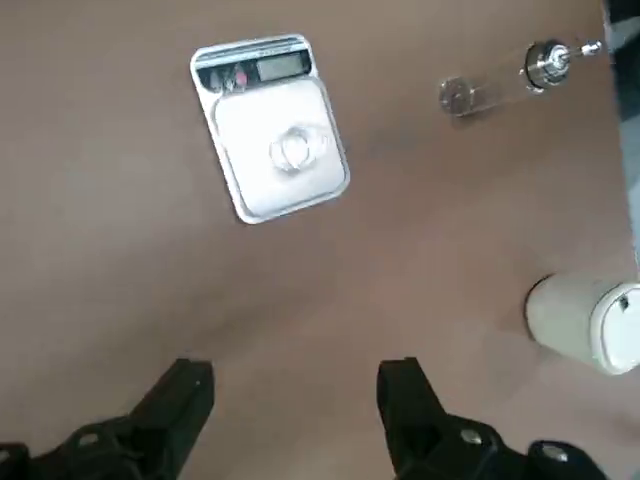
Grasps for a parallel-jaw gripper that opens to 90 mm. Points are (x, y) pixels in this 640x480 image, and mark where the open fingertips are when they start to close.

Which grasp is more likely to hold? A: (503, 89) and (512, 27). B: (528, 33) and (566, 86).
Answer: B

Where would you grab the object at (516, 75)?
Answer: [[546, 97], [554, 36]]

